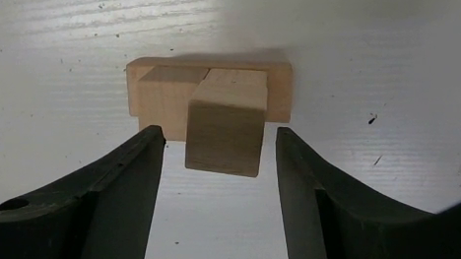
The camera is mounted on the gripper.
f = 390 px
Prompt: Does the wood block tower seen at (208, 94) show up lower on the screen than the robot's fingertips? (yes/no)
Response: No.

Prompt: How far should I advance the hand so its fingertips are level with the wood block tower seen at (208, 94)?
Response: The wood block tower seen at (208, 94): 0.016 meters.

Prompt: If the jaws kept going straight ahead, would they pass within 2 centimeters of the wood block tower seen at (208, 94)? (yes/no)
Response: Yes

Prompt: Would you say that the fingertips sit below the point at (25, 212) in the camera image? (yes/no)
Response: No.

